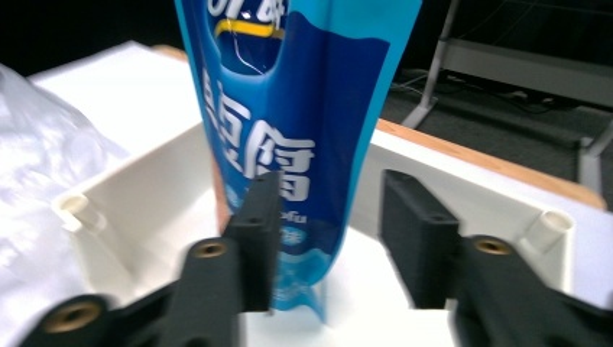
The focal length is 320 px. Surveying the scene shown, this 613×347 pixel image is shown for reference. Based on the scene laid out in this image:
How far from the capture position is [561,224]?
0.699 feet

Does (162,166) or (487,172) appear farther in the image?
(487,172)

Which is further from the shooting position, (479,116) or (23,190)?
(479,116)

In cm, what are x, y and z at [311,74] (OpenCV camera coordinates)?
(0.2, -3.7, 11.7)

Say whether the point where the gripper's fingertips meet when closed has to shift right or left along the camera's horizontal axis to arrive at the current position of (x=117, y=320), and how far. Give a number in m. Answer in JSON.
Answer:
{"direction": "left", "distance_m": 0.044}

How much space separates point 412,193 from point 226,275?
0.174 feet

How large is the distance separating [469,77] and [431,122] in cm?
41.5

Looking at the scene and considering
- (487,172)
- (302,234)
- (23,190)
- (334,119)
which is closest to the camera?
(334,119)

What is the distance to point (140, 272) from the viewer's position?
10.34 inches

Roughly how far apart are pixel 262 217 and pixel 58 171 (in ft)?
0.861

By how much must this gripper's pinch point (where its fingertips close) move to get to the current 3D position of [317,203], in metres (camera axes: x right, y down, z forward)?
(-0.003, 0.008, 0.043)

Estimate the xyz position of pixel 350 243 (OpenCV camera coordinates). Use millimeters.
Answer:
(41, 65, 291)

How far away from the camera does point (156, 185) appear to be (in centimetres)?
27.2

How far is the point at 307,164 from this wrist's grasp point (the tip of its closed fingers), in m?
0.033

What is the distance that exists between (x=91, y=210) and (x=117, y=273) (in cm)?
5.3

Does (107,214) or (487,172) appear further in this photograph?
(487,172)

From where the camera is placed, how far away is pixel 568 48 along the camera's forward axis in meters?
1.354

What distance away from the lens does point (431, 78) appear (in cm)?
163.4

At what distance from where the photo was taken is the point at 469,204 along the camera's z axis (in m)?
0.247

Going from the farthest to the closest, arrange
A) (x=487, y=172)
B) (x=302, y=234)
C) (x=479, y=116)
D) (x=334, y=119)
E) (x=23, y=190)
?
1. (x=479, y=116)
2. (x=487, y=172)
3. (x=23, y=190)
4. (x=302, y=234)
5. (x=334, y=119)

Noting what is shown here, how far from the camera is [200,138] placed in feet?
0.960

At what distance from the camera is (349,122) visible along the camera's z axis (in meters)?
0.125

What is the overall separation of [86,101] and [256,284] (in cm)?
52.3

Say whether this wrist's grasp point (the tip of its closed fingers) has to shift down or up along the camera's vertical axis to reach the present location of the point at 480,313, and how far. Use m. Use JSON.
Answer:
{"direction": "down", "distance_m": 0.020}

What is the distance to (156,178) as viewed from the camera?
0.269 metres

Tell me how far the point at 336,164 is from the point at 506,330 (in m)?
0.096

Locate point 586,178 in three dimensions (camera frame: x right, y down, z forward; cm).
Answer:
(116.1, 2.2, 129.2)
